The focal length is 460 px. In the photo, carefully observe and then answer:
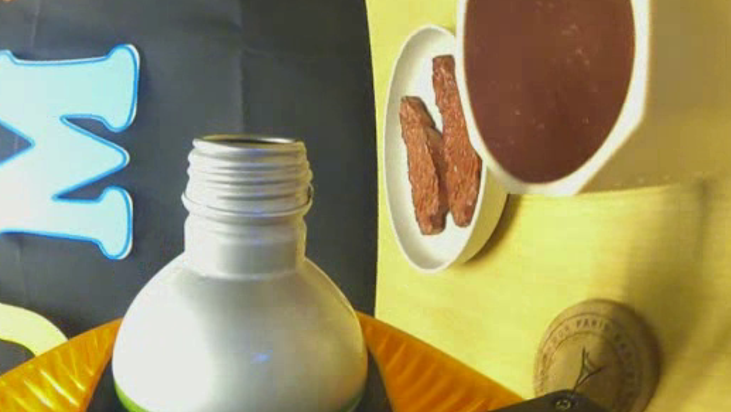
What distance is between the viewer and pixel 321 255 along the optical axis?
0.637m

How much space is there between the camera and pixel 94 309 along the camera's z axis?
0.582 metres

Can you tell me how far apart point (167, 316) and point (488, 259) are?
0.874 ft

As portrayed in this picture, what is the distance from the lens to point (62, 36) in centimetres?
58.0

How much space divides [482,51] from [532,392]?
234 millimetres

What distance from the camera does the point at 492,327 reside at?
31.3 cm

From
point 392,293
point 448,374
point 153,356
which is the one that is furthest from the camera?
point 392,293

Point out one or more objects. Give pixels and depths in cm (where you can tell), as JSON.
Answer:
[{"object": "small white dish", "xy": [424, 70], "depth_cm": 42.0}, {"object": "round wooden coaster", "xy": [597, 358], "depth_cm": 21.1}, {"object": "silver bottle", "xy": [241, 340], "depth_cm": 9.5}, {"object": "white cup", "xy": [638, 51]}]

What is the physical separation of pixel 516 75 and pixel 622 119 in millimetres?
70

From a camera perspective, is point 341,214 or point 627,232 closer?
point 627,232

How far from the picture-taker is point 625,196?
0.212 m

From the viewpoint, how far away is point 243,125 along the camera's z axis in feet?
2.041

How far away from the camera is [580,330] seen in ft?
0.749

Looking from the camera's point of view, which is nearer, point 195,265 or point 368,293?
point 195,265

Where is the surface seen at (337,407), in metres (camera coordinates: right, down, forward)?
(-0.003, 0.057, 0.105)

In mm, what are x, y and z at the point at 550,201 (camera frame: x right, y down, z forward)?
(114, 1, 268)

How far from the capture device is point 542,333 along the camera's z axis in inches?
10.35

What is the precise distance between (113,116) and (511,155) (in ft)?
2.048
